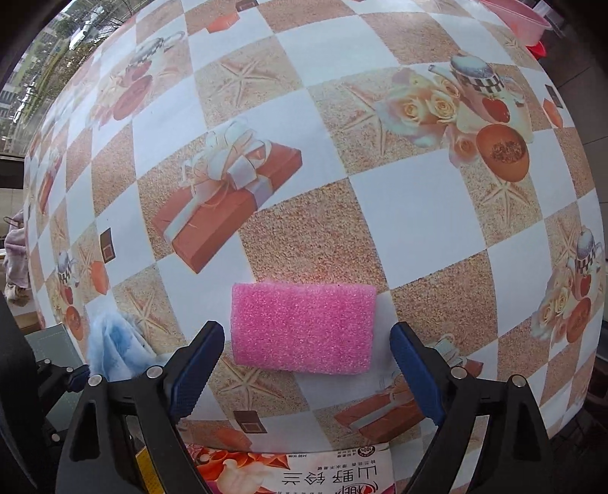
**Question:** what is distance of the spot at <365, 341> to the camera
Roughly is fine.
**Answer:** About 112 mm

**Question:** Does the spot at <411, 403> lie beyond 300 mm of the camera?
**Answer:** Nope

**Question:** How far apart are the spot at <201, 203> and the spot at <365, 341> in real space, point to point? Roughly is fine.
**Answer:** About 120 mm

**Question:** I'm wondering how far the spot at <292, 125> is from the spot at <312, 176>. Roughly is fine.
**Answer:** About 34 mm

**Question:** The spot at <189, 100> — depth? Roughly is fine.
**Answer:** About 122 mm

